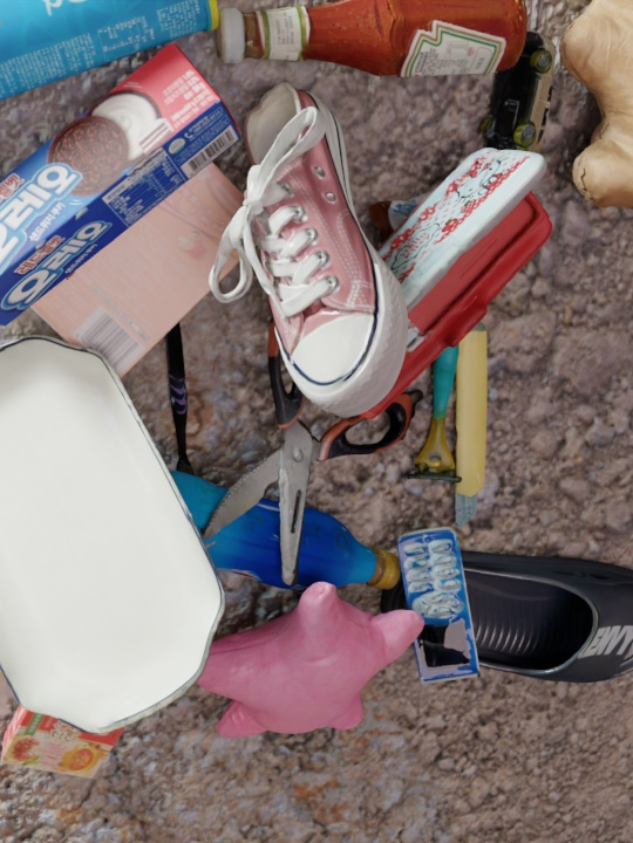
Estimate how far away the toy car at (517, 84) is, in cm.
77.0
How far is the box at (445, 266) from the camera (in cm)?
73.6
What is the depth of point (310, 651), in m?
0.787
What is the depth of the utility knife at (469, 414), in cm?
85.0
